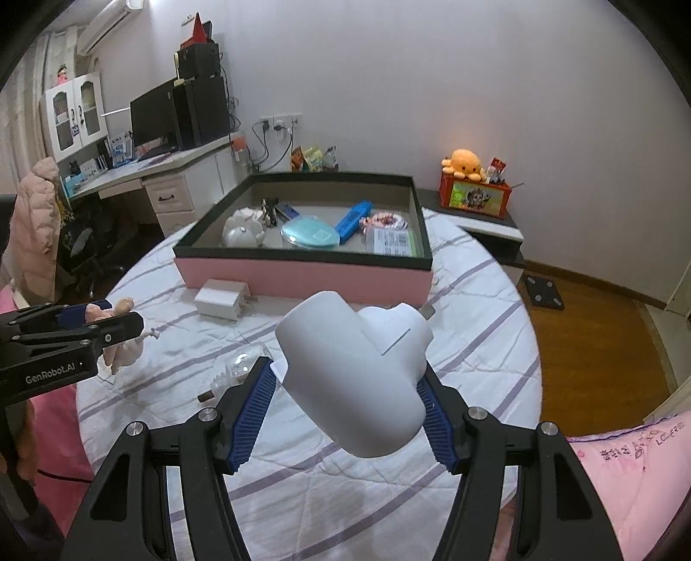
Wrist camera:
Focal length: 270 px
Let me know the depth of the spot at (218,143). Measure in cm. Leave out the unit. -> 107.9
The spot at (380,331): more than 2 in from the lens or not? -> Yes.
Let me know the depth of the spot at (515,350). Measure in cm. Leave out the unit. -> 21.1
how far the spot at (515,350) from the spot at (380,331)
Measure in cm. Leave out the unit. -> 19.8
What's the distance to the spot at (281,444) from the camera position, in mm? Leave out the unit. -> 165
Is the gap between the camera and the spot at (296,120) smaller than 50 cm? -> No.
